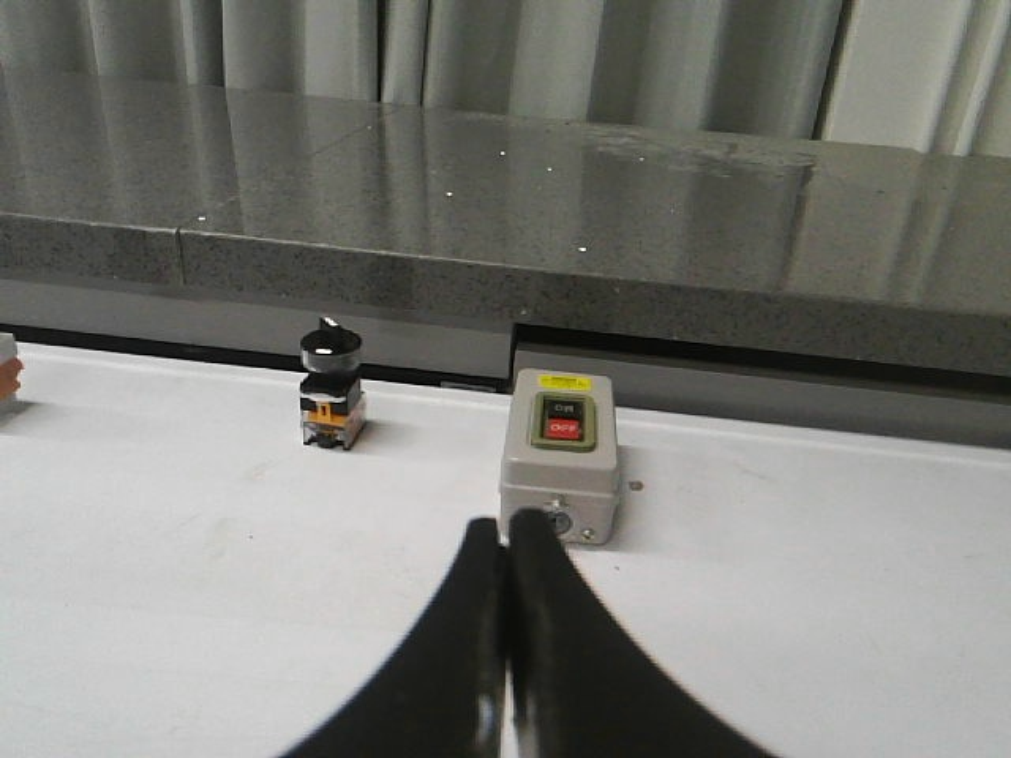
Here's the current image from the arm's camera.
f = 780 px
The longest side of the black-knobbed switch seen at (330,384) is approximately 8 cm.
Of the black-knobbed switch seen at (330,384) and the grey box seen at (558,457), the lower depth value goes to the grey box.
The black-knobbed switch seen at (330,384) has a width of 3 cm.
The real-world distance between the black-knobbed switch seen at (330,384) and the grey box seen at (558,457) is approximately 14 cm.
